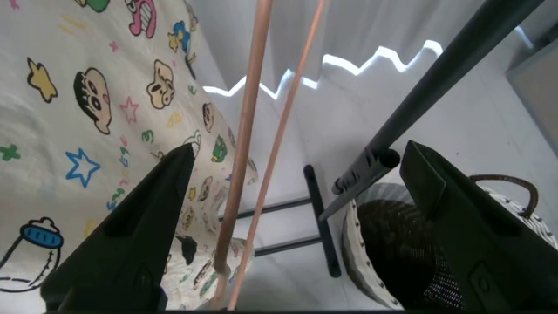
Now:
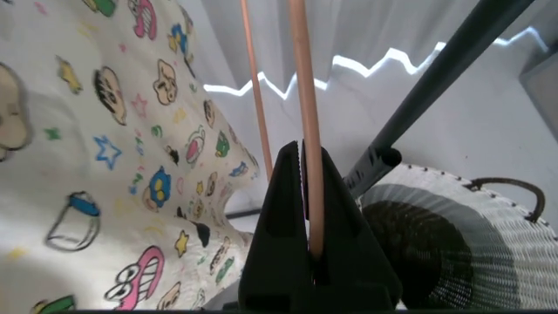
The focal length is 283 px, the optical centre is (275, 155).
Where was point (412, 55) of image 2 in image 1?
[402, 53]
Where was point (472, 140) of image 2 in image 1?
[462, 137]
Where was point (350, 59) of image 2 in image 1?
[339, 58]
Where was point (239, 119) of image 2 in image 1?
[229, 120]
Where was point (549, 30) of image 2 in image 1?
[536, 27]
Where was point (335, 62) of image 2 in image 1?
[325, 60]
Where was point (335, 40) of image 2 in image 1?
[325, 38]
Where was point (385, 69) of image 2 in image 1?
[375, 67]
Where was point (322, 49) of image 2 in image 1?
[312, 47]
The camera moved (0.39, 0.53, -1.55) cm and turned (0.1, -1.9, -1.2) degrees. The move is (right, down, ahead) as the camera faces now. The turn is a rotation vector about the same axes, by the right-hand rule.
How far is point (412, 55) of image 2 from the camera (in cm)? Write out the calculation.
Match in image 1: (402, 53)
Lens distortion: small
Corrected for the turn = (402, 53) rotated by (-0.1, 1.9, 1.2) degrees = (416, 55)
Parallax in x = 416 - 412 = 4 px, too small to triangulate
Estimated depth ≈ 117.0 cm
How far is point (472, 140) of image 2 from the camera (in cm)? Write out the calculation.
Match in image 1: (462, 137)
Lens distortion: small
Corrected for the turn = (462, 137) rotated by (-0.1, 1.9, 1.2) degrees = (476, 141)
Parallax in x = 476 - 472 = 4 px, too small to triangulate
Estimated depth ≈ 110.1 cm
